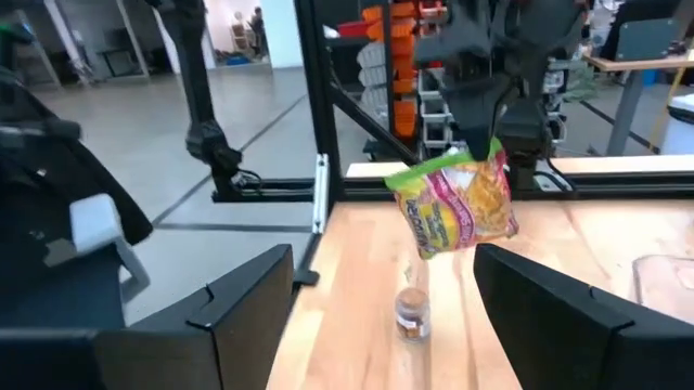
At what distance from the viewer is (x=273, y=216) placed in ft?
7.740

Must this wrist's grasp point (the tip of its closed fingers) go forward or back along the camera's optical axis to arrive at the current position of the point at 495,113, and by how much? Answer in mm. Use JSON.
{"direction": "forward", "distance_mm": 211}

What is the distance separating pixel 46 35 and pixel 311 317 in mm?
7034

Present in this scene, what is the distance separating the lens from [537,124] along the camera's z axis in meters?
0.575

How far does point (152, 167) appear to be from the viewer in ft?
10.735

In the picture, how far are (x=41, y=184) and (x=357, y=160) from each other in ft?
6.893

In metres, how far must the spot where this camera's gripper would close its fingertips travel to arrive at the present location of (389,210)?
0.571

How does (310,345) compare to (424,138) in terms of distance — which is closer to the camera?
(310,345)

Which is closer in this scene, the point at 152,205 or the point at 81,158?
the point at 81,158

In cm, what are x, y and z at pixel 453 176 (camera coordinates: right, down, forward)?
(10.1, -2.0, 33.7)

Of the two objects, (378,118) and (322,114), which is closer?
(322,114)

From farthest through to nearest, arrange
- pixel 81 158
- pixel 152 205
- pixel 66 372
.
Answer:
pixel 152 205 → pixel 81 158 → pixel 66 372

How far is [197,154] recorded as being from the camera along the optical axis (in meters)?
0.716

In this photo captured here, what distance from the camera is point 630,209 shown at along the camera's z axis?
1.940 ft

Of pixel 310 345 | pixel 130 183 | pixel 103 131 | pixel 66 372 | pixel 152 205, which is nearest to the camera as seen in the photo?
pixel 66 372

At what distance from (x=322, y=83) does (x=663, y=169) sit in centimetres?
68.2

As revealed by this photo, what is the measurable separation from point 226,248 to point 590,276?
1.943 metres

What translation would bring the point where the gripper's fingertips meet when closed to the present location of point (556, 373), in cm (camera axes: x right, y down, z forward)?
(3.2, 1.7, -3.9)

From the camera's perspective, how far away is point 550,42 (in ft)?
0.956

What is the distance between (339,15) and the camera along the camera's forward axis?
413.1 cm

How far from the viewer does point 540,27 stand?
28.9 centimetres

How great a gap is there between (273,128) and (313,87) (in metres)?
3.382

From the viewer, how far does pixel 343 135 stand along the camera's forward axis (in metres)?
3.397

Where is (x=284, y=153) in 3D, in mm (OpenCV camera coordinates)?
(-587, -398, 3181)

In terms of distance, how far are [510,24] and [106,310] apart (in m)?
1.111

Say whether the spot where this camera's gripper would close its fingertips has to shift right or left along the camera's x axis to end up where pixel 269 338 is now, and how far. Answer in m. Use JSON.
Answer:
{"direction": "left", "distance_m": 0.030}

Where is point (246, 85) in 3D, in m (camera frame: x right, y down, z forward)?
(-1.578, -1.726, 5.362)
